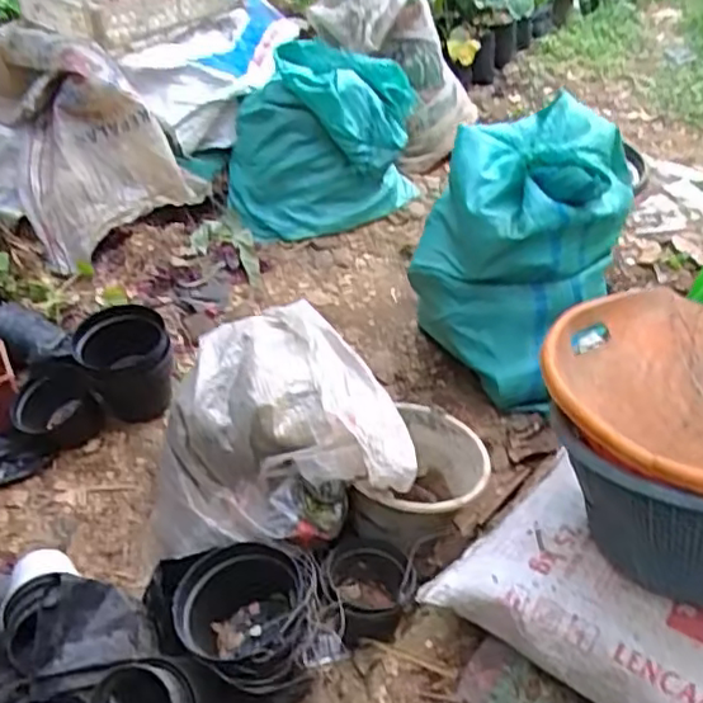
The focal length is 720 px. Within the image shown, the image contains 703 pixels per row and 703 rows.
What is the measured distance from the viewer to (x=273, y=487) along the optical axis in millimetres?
1165

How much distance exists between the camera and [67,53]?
1938 millimetres

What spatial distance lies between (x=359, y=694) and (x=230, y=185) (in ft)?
4.754

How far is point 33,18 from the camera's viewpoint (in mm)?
2346

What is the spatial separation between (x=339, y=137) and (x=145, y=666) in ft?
4.316

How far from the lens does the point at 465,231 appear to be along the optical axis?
4.245ft

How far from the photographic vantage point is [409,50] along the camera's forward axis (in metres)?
2.079

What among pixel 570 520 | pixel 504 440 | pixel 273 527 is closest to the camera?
pixel 570 520

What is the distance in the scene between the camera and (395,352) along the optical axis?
5.366 feet

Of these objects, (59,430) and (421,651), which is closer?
(421,651)

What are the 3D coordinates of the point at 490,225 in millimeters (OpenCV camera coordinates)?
(243, -221, 1264)

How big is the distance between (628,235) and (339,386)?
1.096 metres

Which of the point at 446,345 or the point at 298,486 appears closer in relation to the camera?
the point at 298,486

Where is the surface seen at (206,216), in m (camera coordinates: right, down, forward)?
(-0.386, -0.359, 1.919)

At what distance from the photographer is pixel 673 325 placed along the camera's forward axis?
104.0cm

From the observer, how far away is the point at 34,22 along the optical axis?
7.659 feet

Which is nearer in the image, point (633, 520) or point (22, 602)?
point (633, 520)

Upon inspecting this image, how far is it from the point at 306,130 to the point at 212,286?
459 mm

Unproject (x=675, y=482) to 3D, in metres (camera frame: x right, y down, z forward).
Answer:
(0.328, 0.133, 0.731)

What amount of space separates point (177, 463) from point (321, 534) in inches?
11.31

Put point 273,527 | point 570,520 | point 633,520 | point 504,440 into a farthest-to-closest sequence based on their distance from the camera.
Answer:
point 504,440 → point 273,527 → point 570,520 → point 633,520

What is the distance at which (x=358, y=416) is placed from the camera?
1.089 meters

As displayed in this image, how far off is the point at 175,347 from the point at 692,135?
1758 mm
